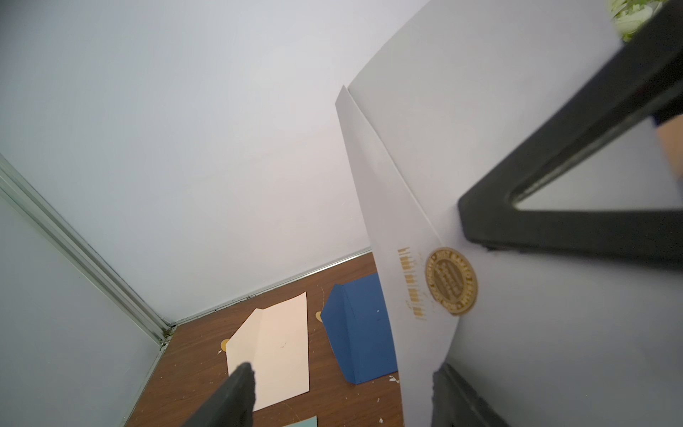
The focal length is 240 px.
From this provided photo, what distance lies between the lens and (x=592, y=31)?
0.061 meters

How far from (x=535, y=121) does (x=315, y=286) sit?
544 mm

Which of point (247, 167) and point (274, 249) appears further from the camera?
point (274, 249)

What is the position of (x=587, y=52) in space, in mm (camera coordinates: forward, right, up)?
(62, 63, 44)

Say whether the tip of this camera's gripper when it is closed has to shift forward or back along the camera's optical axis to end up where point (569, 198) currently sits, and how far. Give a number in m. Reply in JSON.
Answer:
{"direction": "back", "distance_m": 0.037}

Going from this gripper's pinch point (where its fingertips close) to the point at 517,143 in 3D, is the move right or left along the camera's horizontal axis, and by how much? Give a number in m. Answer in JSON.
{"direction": "right", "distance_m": 0.052}

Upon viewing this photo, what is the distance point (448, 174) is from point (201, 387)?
0.553 m

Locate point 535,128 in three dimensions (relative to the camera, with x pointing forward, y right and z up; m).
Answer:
(0.069, 0.056, 0.028)

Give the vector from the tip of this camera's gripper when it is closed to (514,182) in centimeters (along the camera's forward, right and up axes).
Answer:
(-2.9, 4.7, 6.3)

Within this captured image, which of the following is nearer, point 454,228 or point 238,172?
point 454,228

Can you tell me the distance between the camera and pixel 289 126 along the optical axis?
1.614ft

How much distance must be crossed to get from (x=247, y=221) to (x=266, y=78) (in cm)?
28.9

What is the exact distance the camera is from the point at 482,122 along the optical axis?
8.0 cm

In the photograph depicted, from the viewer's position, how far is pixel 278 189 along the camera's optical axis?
546 mm

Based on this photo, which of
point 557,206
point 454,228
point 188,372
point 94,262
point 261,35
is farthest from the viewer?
point 94,262

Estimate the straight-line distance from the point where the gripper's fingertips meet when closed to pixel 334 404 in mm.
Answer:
311

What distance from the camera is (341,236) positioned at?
24.26 inches

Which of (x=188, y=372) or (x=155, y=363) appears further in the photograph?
(x=155, y=363)

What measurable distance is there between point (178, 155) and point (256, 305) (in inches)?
13.93

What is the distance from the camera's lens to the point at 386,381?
1.148 ft

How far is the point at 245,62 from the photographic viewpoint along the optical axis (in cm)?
43.8

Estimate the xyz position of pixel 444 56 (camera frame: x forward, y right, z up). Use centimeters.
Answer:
(9.0, 3.9, 6.2)

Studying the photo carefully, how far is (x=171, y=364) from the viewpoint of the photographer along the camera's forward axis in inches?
20.46

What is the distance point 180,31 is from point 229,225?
1.140 feet

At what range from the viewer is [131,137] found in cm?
46.9

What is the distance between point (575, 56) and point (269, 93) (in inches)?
19.39

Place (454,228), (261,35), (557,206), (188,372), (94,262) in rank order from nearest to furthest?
(557,206), (454,228), (261,35), (188,372), (94,262)
